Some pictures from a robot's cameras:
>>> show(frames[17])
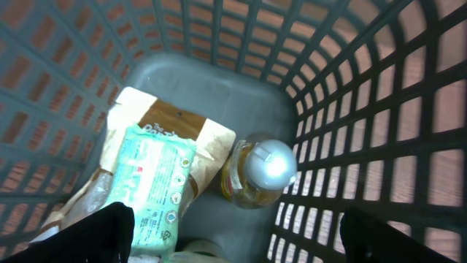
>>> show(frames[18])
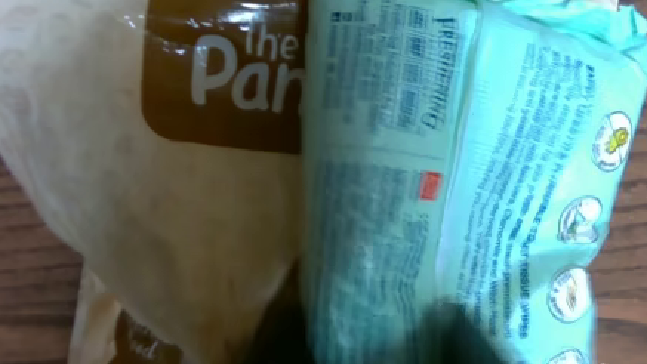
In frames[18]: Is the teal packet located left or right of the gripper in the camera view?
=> Right
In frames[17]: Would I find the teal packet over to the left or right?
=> Left
